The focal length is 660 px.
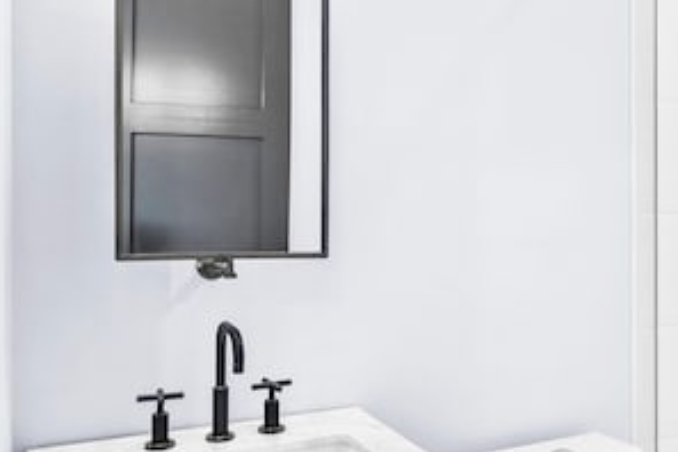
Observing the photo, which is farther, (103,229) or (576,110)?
(576,110)

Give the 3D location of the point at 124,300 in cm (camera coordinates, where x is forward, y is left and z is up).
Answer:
(116, 37, -13)

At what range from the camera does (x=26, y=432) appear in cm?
110

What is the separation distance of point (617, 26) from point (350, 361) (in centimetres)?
103

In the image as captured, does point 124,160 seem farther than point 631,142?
No

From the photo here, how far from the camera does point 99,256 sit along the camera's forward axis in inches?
45.5

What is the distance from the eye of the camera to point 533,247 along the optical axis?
1.47 metres

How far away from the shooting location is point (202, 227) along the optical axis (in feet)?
3.80

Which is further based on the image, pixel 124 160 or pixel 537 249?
pixel 537 249

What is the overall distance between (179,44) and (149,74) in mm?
71

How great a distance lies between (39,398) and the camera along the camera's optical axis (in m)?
1.11

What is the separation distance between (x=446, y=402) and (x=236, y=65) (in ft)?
2.62

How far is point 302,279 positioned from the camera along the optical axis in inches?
50.2

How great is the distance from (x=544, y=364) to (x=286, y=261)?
657 millimetres

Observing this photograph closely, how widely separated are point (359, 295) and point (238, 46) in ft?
1.71

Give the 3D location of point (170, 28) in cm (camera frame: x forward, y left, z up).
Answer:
(115, 28, 33)

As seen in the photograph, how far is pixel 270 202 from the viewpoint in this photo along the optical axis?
47.8 inches

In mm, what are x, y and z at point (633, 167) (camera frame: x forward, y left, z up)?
(1566, -722, 141)

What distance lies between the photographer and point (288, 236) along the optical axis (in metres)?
1.23

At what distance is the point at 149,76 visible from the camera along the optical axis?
3.75ft

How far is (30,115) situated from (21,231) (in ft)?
0.62
